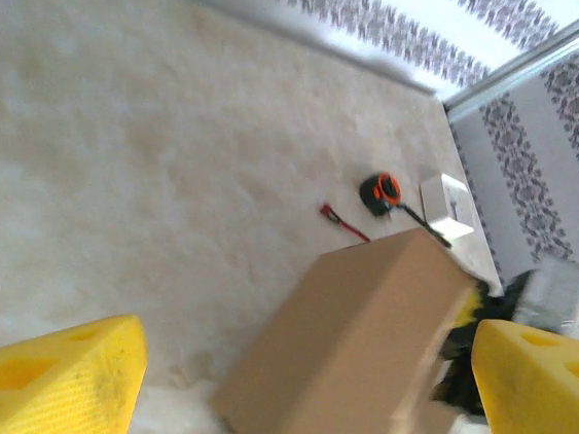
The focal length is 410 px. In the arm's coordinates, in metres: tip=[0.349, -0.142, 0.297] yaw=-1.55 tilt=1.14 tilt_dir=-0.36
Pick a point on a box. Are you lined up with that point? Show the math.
Box: pixel (341, 362)
Where the gripper would land if lowered vertically: (60, 401)
Gap right in the image: about 0.091 m
Gap up in the image: about 0.013 m
Image right, in the arm's axes = (cos(yaw), sin(yaw)) = (cos(-1.55), sin(-1.55)) = (0.021, -1.000)
Image up, in the arm's axes = (-sin(yaw), cos(yaw)) = (1.000, 0.021)
Move = gap right * image right + gap up * image up = 0.091 * (0.021, -1.000) + 0.013 * (1.000, 0.021) = (0.015, -0.091) m
Goal = tip + move = (0.349, -0.142) + (0.015, -0.091) = (0.364, -0.233) m
Distance to move = sqrt(0.015^2 + (-0.091)^2) = 0.092 m
Lined up (within 0.02 m)? 0.092 >= 0.02, so no
